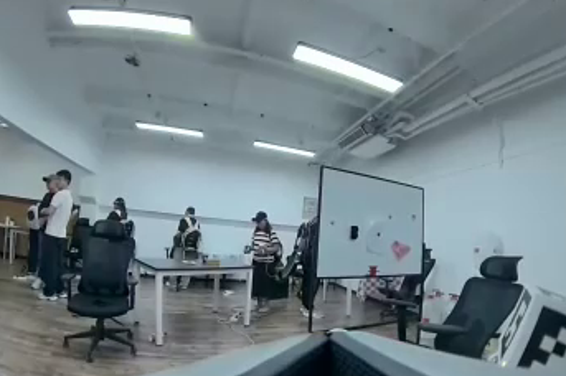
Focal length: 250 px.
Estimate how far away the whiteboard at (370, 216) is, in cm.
215.7
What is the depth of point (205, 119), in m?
4.220
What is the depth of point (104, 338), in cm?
167.5
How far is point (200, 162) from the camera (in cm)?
498.1
